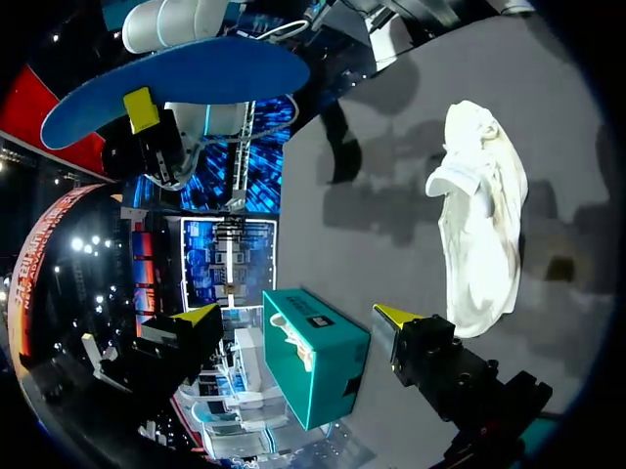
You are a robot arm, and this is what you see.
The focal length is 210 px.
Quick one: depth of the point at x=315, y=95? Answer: From the viewpoint of this photo, the point at x=315, y=95 is 226.8 centimetres away.
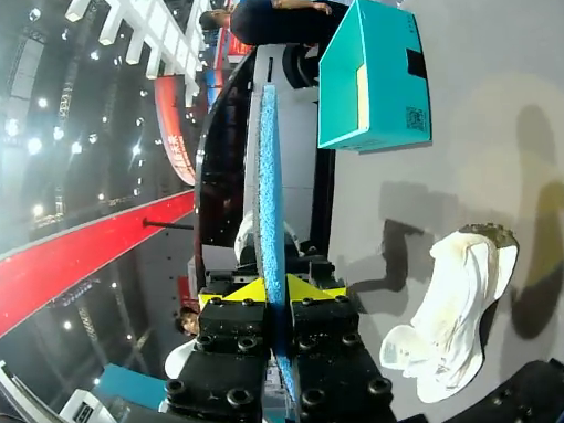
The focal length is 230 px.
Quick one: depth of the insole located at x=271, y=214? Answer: From the viewpoint of this photo, the insole located at x=271, y=214 is 9.5 centimetres away.
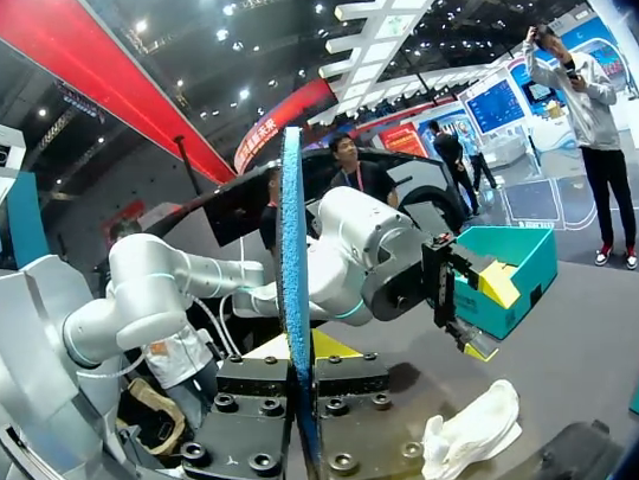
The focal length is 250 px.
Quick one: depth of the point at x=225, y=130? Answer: From the viewpoint of this photo, the point at x=225, y=130 is 587.4 centimetres away.
